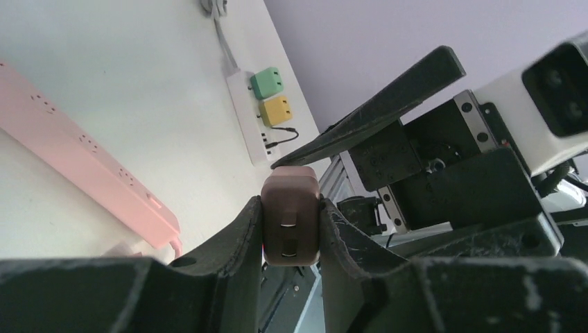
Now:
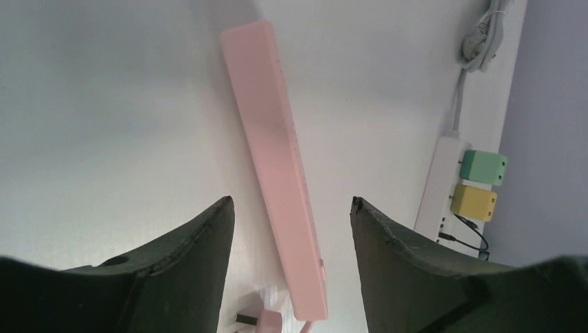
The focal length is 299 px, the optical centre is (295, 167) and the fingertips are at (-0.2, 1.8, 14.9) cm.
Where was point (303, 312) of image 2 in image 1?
[157, 240]
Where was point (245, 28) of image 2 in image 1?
out of view
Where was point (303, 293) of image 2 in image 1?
[148, 228]
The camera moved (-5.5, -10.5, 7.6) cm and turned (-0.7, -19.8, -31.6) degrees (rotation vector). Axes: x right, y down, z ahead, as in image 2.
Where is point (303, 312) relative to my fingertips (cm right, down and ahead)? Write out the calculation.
In image 1: (157, 240)
Lens distortion: small
Corrected for the turn = (157, 240) rotated by (0.7, 19.8, 31.6) degrees = (250, 181)
Disparity in y = 181 - 312 = -131 px
Pixels from centre = 181 - 167 = 14 px
Depth = (focal length * move down - pixels from centre * move ahead) / disparity = (299 * (-10.5) - 14 * 7.6) / (-131) = (-3139.5 - 106.4) / (-131) = -3245.9 / (-131) = 24.8 cm
Right of the camera = (x - centre x) * depth / focal length = (303 - 295) * 24.8 / 299 = 0.7 cm
Down from the camera = (y - centre y) * depth / focal length = (312 - 167) * 24.8 / 299 = 12.0 cm
Offset = (right, down, depth) - fingertips = (0.7, 12.0, 24.8) - (-0.2, 1.8, 14.9) = (0.9, 10.2, 9.9) cm
Between the fingers? no
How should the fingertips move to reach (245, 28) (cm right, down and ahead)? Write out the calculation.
In image 1: out of view, so can't triangulate
Estimated depth ≈ 17.2 cm
Right of the camera = (x - centre x) * depth / focal length = (245 - 295) * 17.2 / 299 = -2.9 cm
Down from the camera = (y - centre y) * depth / focal length = (28 - 167) * 17.2 / 299 = -8.0 cm
Offset = (right, down, depth) - fingertips = (-2.9, -8.0, 17.2) - (-0.2, 1.8, 14.9) = (-2.7, -9.8, 2.3) cm
Between the fingers? no
